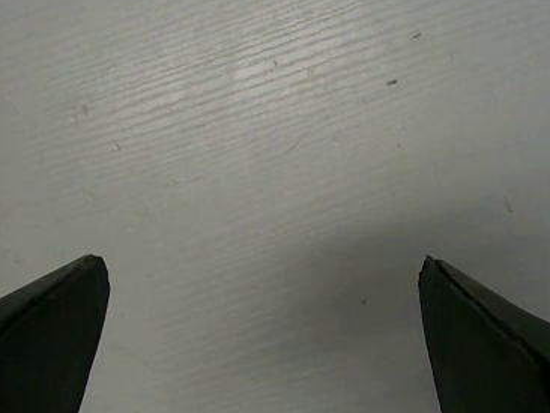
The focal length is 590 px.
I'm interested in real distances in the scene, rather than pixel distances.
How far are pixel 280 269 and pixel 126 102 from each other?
10.4 cm

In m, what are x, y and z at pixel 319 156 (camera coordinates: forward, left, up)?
(0.261, -0.020, 0.022)

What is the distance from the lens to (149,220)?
276 millimetres

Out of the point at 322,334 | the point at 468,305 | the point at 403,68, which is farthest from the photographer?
the point at 322,334

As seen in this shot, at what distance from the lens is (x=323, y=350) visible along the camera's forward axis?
0.273 m

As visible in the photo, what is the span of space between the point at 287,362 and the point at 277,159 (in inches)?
3.74

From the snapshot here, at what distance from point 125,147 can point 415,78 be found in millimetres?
134

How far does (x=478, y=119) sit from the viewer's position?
249 mm

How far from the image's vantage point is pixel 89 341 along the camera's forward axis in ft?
0.457

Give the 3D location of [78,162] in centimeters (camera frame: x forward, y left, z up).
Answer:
(27.7, 9.2, 2.0)

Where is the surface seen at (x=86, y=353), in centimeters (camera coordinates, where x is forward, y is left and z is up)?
(13.7, 4.4, -3.4)

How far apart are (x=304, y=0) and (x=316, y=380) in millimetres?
172

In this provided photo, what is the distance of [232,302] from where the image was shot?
10.86 inches

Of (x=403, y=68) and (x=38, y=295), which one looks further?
(x=403, y=68)

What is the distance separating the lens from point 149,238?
0.277 metres

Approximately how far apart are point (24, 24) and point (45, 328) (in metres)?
0.204

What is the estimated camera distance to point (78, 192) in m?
0.279

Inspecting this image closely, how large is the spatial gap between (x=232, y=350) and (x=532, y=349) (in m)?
0.206

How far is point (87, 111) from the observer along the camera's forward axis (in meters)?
0.273

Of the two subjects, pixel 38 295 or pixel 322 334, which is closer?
pixel 38 295

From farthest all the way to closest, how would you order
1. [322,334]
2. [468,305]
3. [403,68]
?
[322,334] > [403,68] > [468,305]

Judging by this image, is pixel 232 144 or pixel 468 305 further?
pixel 232 144

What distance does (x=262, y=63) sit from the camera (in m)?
0.259
